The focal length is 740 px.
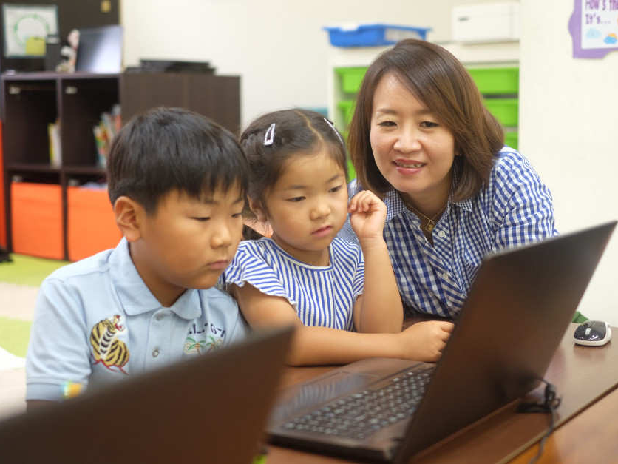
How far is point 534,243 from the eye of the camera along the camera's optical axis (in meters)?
0.65

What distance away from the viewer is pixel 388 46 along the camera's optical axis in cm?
337

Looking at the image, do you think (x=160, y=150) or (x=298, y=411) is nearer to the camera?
(x=298, y=411)

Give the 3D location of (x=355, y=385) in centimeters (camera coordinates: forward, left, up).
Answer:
(85, -5, -18)

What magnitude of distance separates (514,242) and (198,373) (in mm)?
998

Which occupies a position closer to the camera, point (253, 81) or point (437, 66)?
point (437, 66)

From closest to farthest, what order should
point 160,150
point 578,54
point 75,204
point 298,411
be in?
1. point 298,411
2. point 160,150
3. point 578,54
4. point 75,204

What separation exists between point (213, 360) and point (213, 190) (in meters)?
0.52

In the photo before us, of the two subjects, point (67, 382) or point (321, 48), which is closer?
point (67, 382)

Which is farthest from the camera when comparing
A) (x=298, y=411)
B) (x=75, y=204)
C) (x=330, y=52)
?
(x=75, y=204)

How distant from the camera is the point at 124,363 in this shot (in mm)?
940

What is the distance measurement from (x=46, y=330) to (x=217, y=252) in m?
0.22

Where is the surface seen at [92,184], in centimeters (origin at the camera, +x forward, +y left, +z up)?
(435, 127, 28)

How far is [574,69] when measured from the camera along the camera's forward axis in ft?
8.04

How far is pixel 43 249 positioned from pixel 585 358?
13.1 feet

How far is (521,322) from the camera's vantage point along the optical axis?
72 centimetres

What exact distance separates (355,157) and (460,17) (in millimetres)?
1800

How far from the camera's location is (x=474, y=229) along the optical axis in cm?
139

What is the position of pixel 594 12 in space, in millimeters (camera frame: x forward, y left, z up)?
(2356, -916, 702)

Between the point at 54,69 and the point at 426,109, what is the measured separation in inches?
146

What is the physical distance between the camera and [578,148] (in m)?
2.49

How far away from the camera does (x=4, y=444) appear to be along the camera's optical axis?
12.6 inches

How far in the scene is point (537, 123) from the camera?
2553 mm
